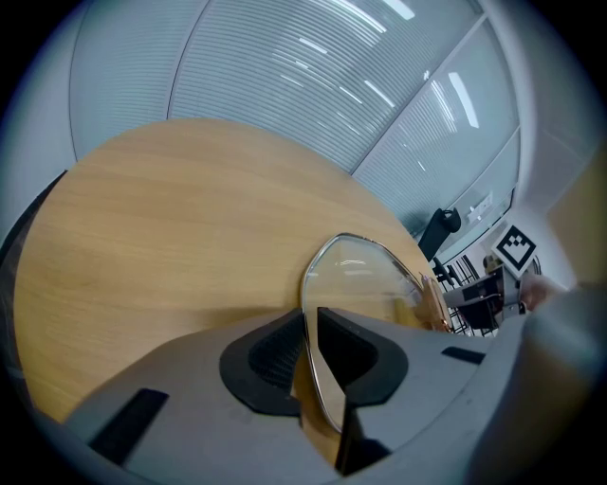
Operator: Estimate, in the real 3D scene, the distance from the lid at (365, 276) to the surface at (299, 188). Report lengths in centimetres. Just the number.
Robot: 19.8
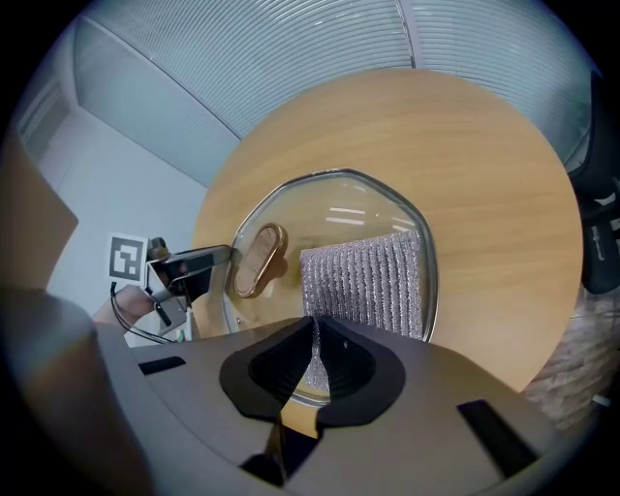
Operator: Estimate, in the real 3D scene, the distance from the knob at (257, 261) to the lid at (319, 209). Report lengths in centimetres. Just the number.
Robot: 11.4
